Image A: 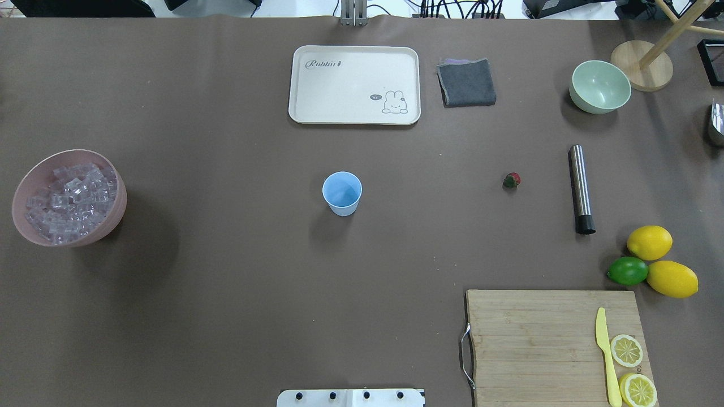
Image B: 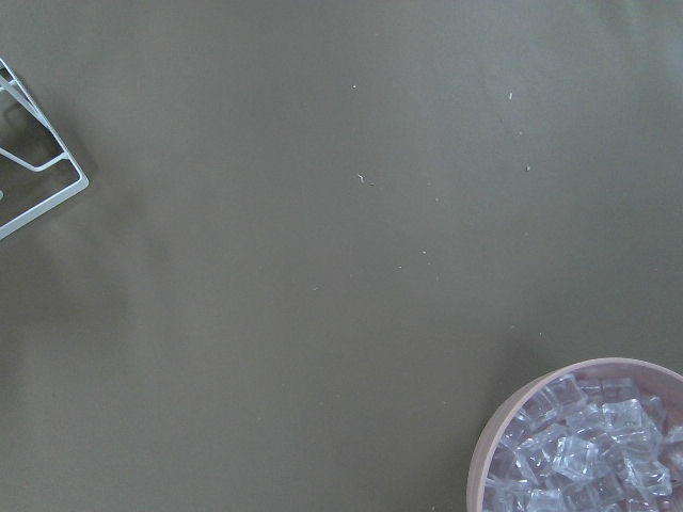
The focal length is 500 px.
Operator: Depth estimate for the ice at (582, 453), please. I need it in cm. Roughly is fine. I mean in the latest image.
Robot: 35 centimeters
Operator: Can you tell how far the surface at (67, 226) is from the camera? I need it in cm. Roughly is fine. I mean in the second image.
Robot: 40 centimeters
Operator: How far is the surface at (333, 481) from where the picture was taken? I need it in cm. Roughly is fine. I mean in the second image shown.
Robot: 38 centimeters
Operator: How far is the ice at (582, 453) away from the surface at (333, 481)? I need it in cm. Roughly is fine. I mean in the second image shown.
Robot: 18 centimeters
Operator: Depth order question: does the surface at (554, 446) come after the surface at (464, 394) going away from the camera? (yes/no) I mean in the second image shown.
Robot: no
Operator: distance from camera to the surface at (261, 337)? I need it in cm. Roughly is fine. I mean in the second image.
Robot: 40 centimeters
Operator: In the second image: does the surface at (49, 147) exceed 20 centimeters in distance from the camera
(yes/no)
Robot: yes
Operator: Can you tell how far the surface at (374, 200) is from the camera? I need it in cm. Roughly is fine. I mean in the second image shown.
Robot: 43 centimeters
